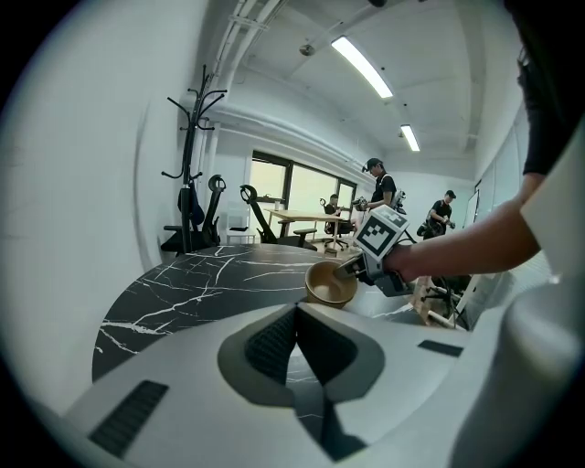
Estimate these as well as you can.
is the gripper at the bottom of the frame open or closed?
Looks closed, tips together
Give me the range from the camera to the spot at (x=296, y=164). [mm] A rough figure will do.
2840 millimetres
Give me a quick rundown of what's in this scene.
A dark round table with white marble-style veining fills the foreground, and a person's arm reaches in from the right with a handheld device carrying a black-and-white marker, next to a tan bowl. Behind it is a white room with a black coat rack, a wooden table and several people in dark clothes. Strip lights and pipes run along the ceiling.
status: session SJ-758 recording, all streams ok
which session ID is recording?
SJ-758
Where along the depth axis is the bowl near (x=329, y=285), counting from the camera? [mm] A rough figure will do.
341 millimetres
